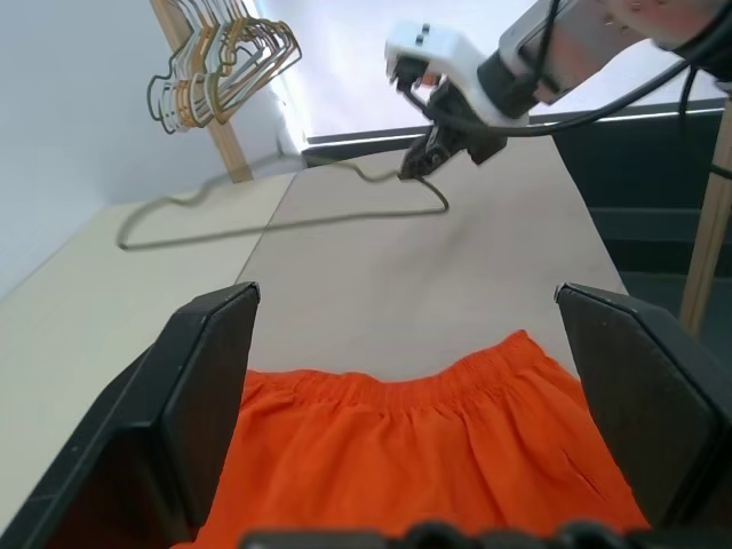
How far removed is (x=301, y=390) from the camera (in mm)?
329

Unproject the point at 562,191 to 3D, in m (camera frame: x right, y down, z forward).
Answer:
(0.217, -0.087, 0.492)

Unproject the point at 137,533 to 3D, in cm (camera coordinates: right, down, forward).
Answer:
(-3.2, 3.7, 6.2)

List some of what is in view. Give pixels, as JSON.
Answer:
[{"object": "thin olive-grey wire hanger", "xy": [264, 229]}]

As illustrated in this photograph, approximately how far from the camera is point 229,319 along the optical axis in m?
0.083

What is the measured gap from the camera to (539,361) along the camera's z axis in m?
0.292

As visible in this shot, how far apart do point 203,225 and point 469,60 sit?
474 mm

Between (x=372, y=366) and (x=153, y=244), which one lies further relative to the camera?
(x=153, y=244)

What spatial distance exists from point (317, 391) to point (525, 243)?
0.818 ft

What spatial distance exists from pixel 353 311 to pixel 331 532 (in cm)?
37.5

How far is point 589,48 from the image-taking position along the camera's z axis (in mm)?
287

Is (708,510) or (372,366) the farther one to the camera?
(372,366)

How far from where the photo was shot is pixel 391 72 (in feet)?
1.134

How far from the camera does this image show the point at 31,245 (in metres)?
0.673

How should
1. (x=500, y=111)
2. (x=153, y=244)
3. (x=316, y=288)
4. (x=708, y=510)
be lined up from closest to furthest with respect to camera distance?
(x=708, y=510)
(x=500, y=111)
(x=316, y=288)
(x=153, y=244)

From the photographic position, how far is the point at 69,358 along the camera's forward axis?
0.477m

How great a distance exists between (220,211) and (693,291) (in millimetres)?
842

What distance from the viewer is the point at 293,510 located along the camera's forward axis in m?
0.254
